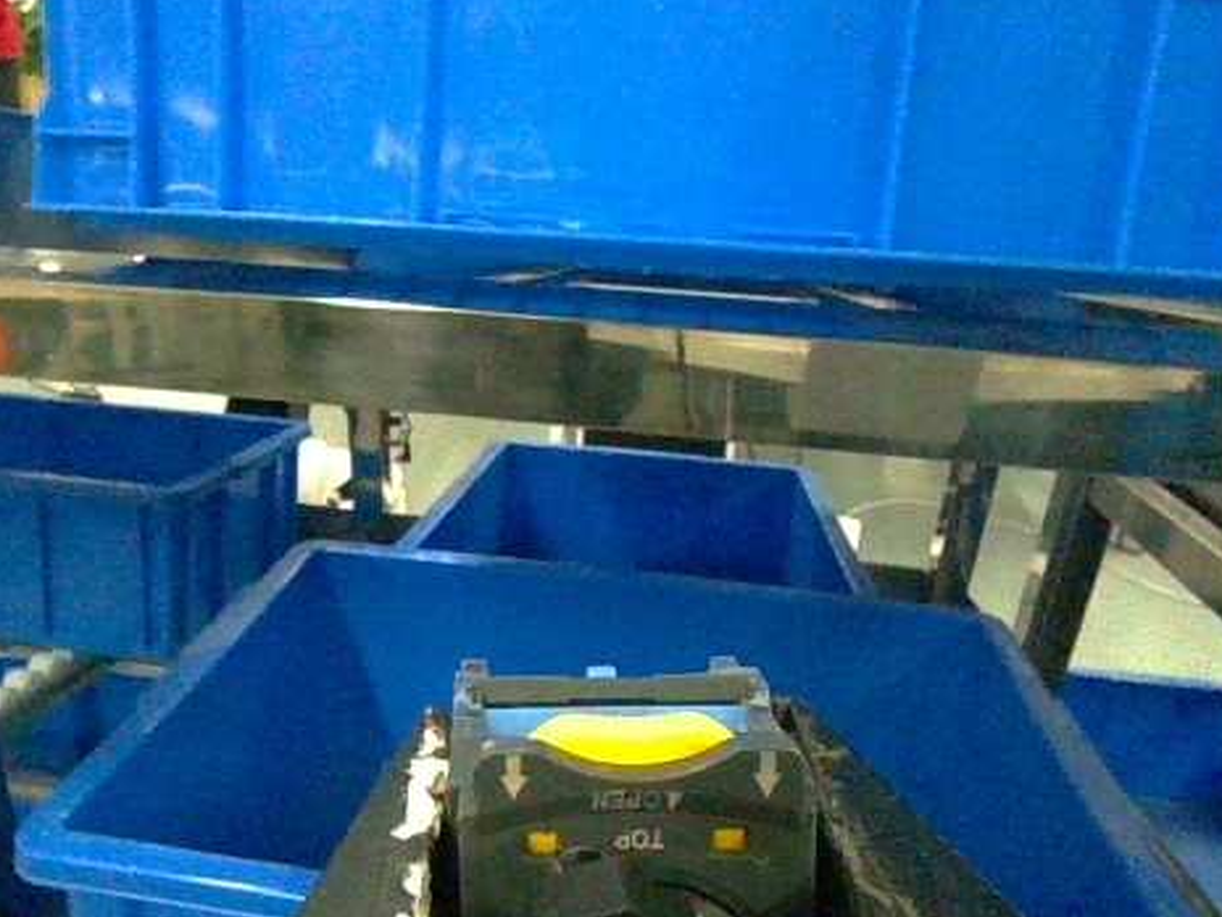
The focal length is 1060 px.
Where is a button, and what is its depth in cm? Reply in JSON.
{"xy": [680, 733], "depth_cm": 8.8}
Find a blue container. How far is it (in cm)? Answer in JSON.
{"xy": [106, 528], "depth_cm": 93.1}
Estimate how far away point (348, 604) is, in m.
0.71
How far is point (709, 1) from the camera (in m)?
0.29
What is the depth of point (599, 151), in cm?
30.9
